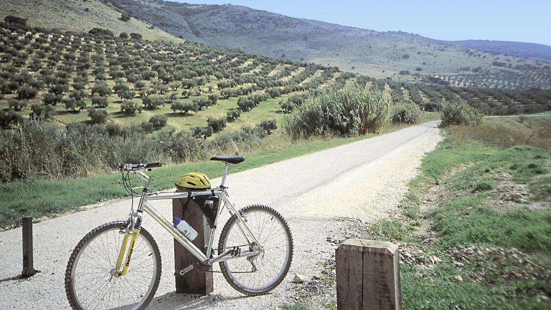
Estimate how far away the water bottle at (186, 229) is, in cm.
393.0
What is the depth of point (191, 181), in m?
4.008
